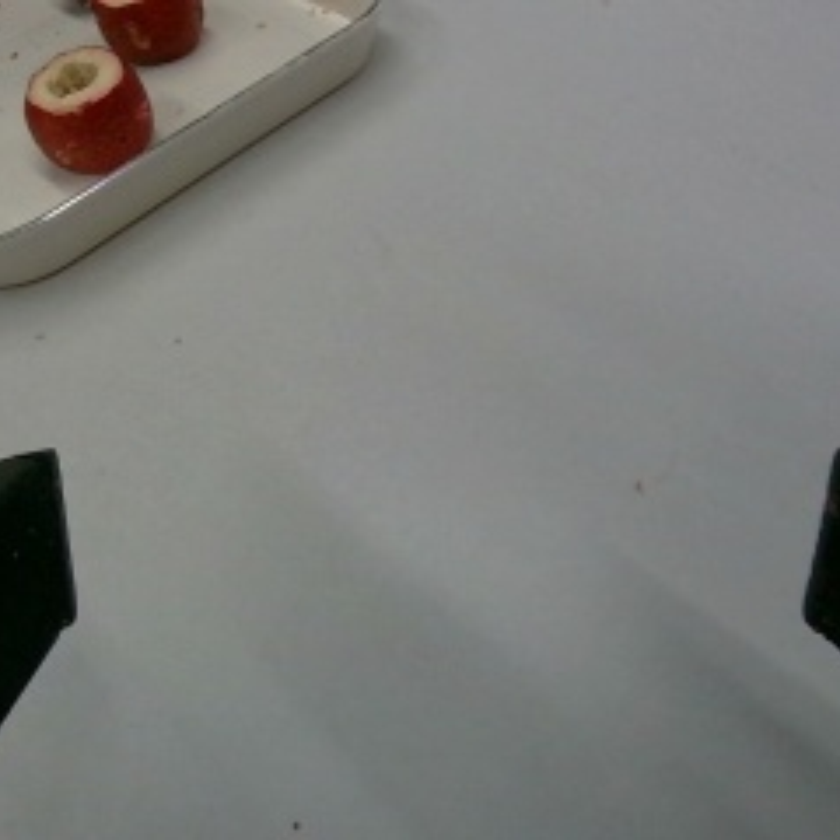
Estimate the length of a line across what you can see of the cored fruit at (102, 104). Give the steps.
Physical size ≈ 2.9 cm
Edge pixels: (35, 138), (141, 85)
Apparent size = √((141 − 35)² + (138 − 85)²) = 119 px
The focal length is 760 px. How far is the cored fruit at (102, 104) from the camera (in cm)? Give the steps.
Depth = focal length × physical size ÷ apparent size = 760 × 2.9 ÷ 119 = 18.5 cm
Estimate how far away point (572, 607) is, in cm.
12.2
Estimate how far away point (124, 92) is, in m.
0.18
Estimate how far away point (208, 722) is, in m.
0.12
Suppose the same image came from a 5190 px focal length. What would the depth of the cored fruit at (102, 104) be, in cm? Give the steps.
Depth = focal length × physical size ÷ apparent size = 5190 × 2.9 ÷ 119 = 126.5 cm
